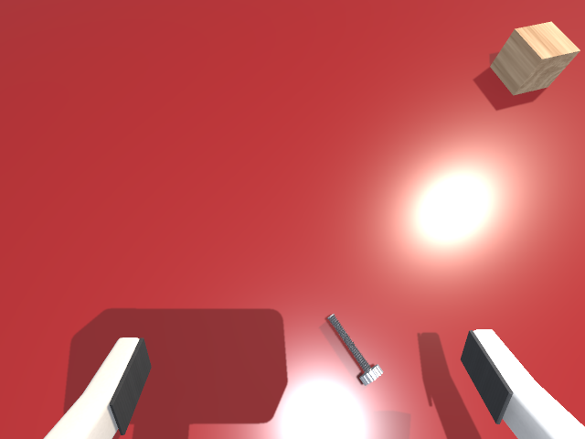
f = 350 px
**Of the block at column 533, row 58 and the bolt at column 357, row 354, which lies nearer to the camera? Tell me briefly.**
The bolt, it seems.

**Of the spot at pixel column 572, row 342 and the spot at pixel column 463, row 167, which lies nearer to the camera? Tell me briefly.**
The spot at pixel column 572, row 342, it seems.

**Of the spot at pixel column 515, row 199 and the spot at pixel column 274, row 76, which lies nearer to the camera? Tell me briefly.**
The spot at pixel column 515, row 199, it seems.

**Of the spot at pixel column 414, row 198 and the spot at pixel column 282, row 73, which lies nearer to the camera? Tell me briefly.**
The spot at pixel column 414, row 198, it seems.

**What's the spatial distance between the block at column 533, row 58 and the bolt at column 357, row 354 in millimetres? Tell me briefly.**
Straight line: 200 mm.

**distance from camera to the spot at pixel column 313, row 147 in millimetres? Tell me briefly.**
Looks like 202 mm.

